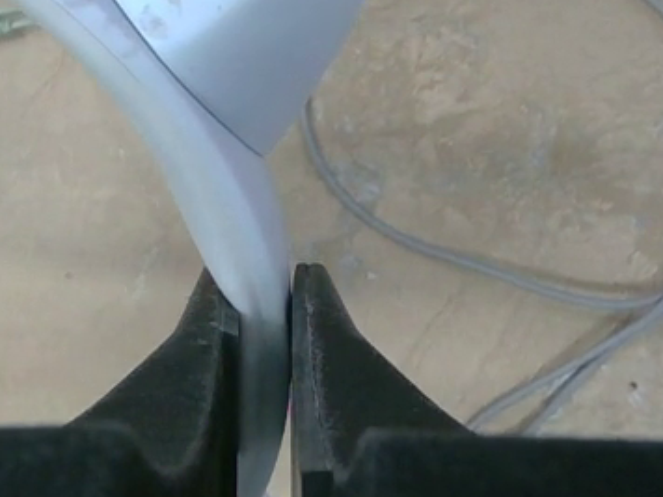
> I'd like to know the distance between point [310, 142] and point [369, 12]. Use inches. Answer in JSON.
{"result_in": 2.5}
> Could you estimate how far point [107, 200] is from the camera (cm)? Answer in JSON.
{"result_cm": 36.1}
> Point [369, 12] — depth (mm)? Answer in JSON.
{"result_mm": 356}
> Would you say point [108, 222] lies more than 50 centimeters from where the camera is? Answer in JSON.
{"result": false}
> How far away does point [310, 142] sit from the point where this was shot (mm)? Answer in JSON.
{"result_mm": 355}
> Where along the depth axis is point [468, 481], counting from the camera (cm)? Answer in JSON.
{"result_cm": 3.4}
